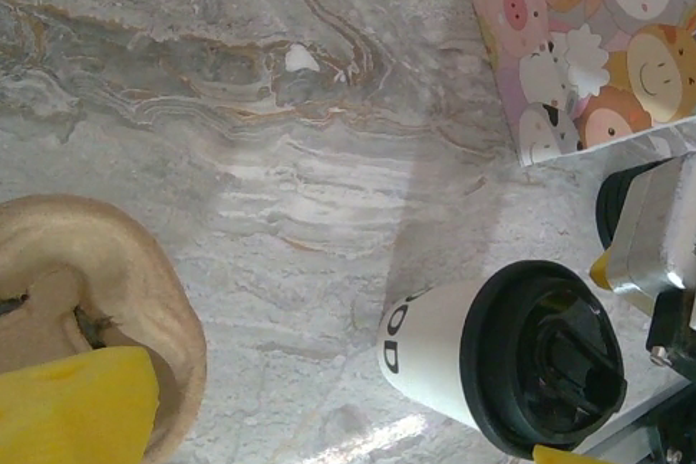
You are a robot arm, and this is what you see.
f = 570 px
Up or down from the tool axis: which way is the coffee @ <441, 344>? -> For pointing at the coffee @ <441, 344>, the required vertical shift in the tool frame is down.
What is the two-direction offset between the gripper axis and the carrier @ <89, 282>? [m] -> The alignment correction needed for the carrier @ <89, 282> in the end effector's frame is 0.135 metres to the left and 0.064 metres down.
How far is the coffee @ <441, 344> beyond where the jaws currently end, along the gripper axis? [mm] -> Approx. 135 millimetres.
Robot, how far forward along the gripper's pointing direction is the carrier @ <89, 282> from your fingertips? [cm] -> 10.9 centimetres in the pointing direction.
